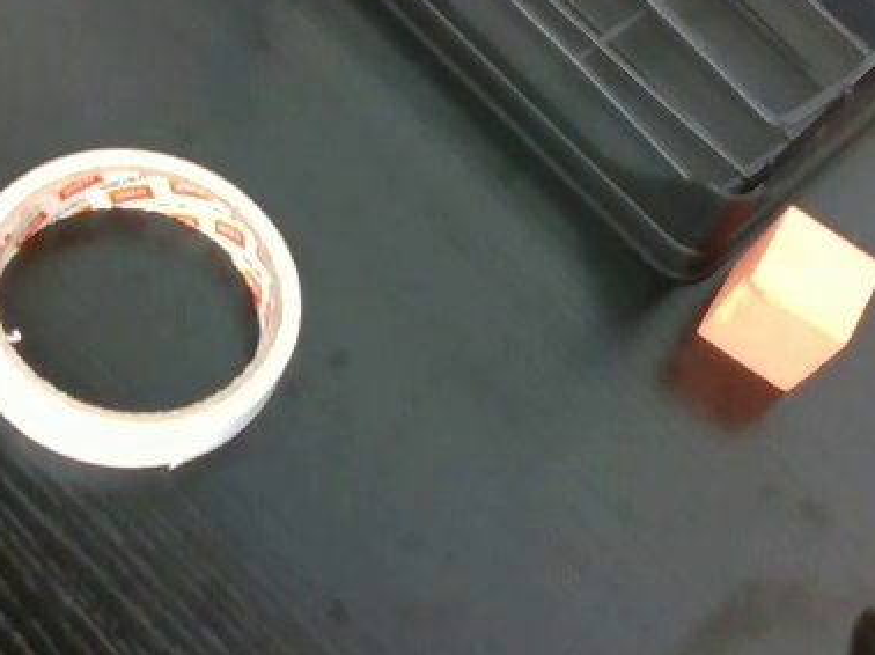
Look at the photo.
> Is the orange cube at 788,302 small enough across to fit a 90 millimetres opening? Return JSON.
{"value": true}
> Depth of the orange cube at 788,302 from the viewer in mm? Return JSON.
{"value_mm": 437}
